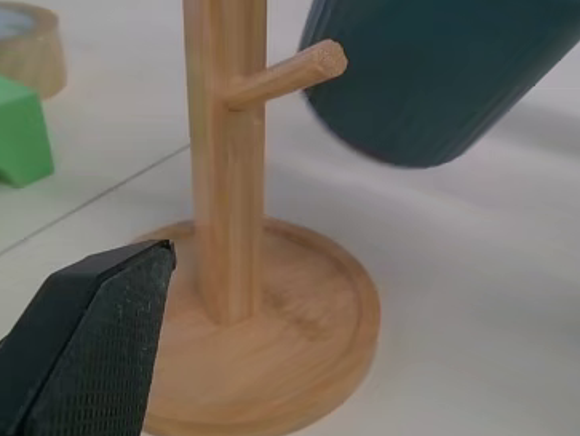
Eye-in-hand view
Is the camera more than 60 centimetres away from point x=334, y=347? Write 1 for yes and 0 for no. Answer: 0
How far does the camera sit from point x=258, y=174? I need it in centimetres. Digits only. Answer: 22.8
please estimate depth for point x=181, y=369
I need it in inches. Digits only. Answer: 9.5
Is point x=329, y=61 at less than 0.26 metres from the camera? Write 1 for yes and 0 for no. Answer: 1
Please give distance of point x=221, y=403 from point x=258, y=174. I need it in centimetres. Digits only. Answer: 8.4
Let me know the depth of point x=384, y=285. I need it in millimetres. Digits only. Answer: 298
